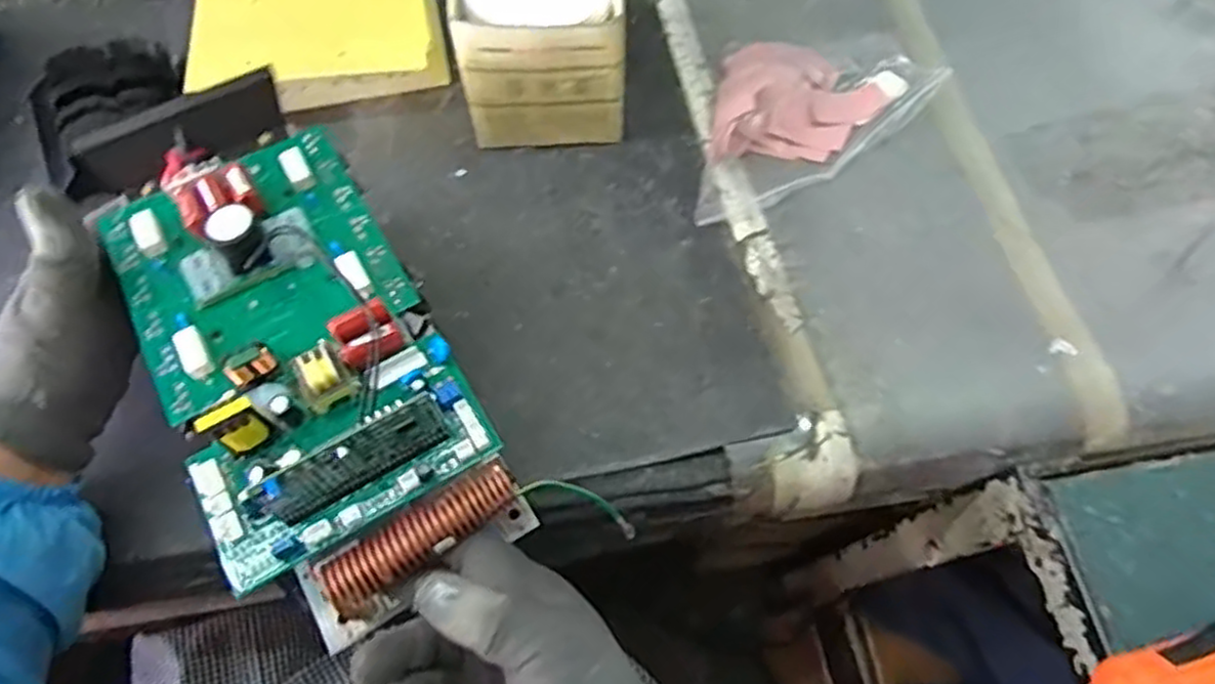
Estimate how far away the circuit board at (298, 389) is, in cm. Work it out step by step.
Edges: (184, 161), (373, 524)
Actual size ≈ 19.6 cm
Apparent size = √((373 − 184)² + (524 − 161)²) = 409 px
Focal length ≈ 730 px
Depth = focal length × actual size / apparent size = 730 × 19.6 / 409 = 35.0 cm
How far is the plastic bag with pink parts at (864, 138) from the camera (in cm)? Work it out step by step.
Edges: (880, 34), (699, 227)
Actual size ≈ 19.1 cm
Apparent size = √((880 − 699)² + (227 − 34)²) = 265 px
Depth = focal length × actual size / apparent size = 730 × 19.1 / 265 = 52.6 cm
